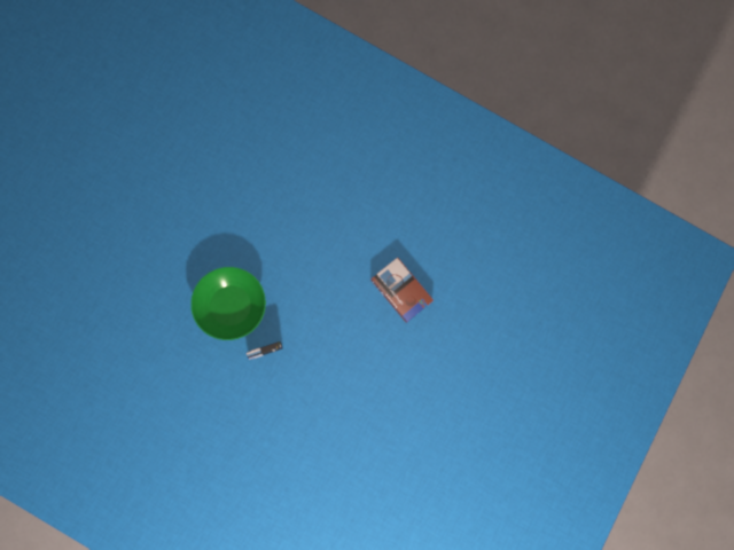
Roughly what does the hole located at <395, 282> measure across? About 2.7 cm
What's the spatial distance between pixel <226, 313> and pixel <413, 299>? About 29.5 cm
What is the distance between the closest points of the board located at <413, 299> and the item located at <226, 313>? About 16.9 cm
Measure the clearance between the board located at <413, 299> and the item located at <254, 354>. About 17.3 cm
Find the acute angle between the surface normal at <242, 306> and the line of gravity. About 0 degrees
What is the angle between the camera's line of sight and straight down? About 11 degrees
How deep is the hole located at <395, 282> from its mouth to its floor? About 0.8 cm
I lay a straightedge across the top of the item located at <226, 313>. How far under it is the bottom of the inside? About 2.4 cm
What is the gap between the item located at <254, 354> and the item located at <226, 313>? About 2.4 cm
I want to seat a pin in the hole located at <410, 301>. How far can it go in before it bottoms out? About 0.4 cm
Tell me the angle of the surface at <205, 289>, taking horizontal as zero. About 44 degrees
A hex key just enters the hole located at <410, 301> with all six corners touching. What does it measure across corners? About 1.7 cm
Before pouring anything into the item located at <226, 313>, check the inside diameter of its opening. About 11.0 cm
